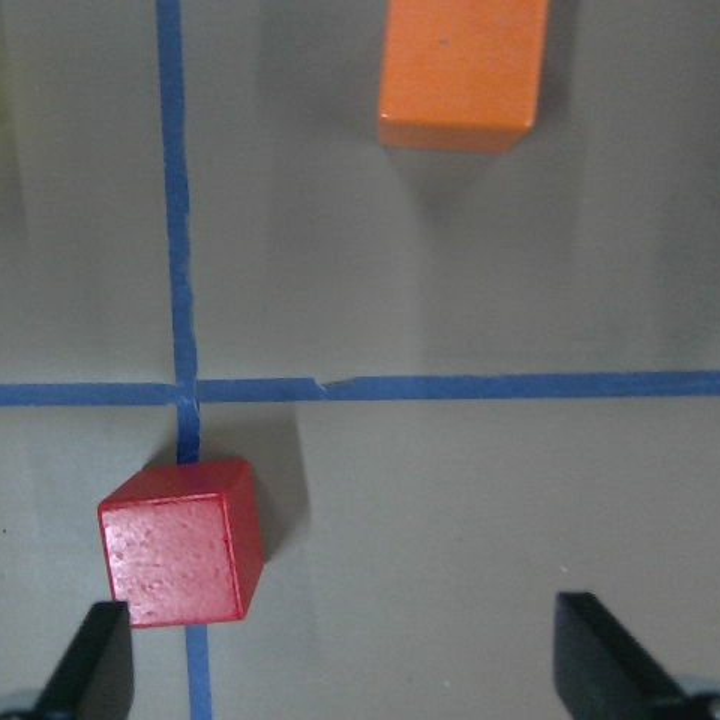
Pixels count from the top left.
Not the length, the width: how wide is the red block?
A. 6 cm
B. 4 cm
A

